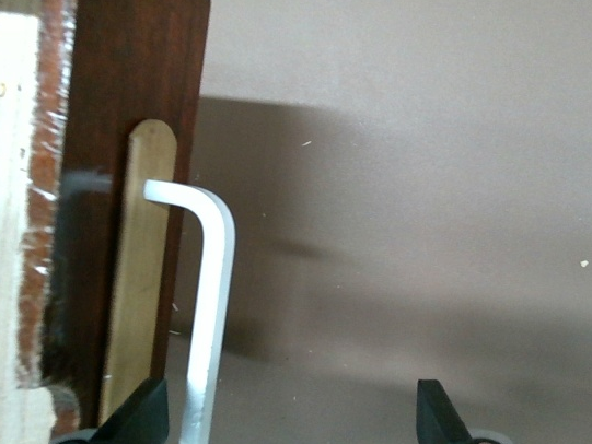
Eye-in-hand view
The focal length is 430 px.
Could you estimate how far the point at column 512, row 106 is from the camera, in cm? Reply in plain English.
Along the camera's viewing axis, the point at column 512, row 106 is 25.3 centimeters out.

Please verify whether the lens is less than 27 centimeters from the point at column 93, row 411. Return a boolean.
True

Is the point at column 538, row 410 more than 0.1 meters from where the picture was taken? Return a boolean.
True

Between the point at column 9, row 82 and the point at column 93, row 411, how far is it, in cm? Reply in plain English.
In the real scene, the point at column 93, row 411 and the point at column 9, row 82 are separated by 14.8 centimeters, point to point.

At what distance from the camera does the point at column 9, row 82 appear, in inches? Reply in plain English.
Seen from the camera, the point at column 9, row 82 lies at a depth of 7.7 inches.

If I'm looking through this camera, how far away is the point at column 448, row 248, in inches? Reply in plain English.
The point at column 448, row 248 appears at a camera distance of 10.4 inches.

